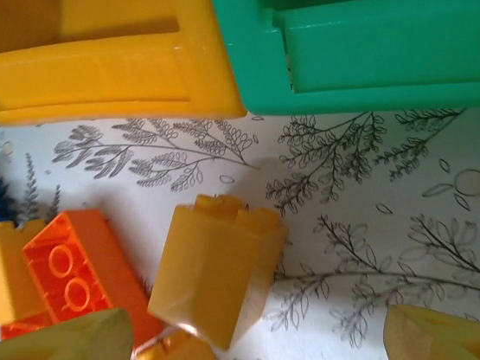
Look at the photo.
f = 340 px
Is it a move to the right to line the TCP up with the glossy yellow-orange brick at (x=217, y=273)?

No.

